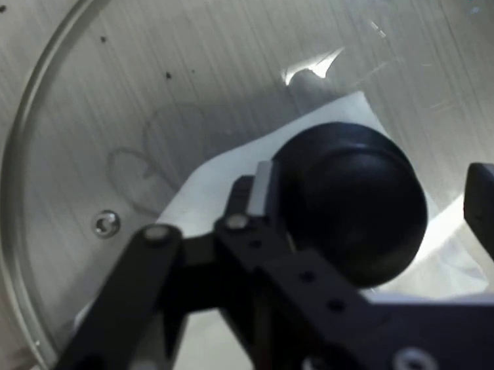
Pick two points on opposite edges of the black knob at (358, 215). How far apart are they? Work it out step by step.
True size ≈ 5.9 cm
Edges: (317, 126), (389, 281)
Apparent size = sqrt((389 - 317)^2 + (281 - 126)^2) = 171 px
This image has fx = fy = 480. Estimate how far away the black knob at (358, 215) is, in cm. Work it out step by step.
Distance from the camera = focal length * true size / apparent size = 480 * 5.9 / 171 = 16.6 cm
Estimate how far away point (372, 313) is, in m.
0.080
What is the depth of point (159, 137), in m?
0.210
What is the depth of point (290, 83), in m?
0.215
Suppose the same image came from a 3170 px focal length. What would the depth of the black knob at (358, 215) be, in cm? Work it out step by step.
Distance from the camera = focal length * true size / apparent size = 3170 * 5.9 / 171 = 109.4 cm
